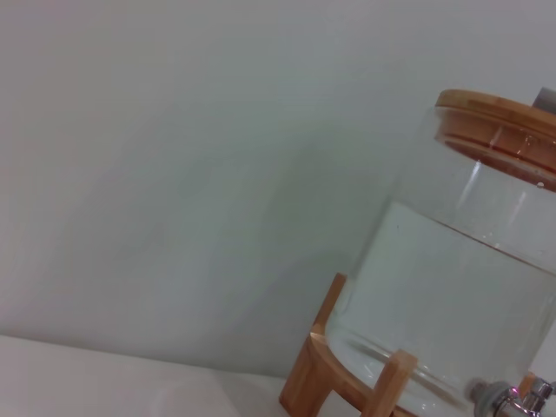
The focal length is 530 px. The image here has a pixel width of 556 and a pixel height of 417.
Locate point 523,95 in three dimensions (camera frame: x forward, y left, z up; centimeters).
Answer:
(56.0, -26.3, 12.1)

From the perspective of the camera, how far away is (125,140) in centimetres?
43.3

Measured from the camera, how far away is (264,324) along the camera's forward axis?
0.540 meters

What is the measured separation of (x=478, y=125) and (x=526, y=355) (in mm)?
163

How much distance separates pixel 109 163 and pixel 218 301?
0.168 meters

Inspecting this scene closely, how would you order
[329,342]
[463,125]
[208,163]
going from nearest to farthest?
[463,125] → [329,342] → [208,163]

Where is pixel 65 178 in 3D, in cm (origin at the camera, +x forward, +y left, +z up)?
(42.6, 16.5, 2.6)

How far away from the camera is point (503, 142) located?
34.3cm

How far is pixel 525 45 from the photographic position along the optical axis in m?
0.542

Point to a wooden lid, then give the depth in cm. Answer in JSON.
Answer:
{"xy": [499, 117], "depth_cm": 34.0}

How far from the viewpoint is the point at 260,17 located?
440 mm

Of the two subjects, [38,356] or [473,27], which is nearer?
[38,356]

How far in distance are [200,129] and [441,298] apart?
0.236 meters

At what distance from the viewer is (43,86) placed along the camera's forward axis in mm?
400

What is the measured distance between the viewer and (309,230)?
0.523m

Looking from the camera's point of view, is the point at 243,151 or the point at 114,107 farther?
the point at 243,151

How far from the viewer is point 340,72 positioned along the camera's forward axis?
0.479 metres

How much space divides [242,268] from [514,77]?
13.40 inches
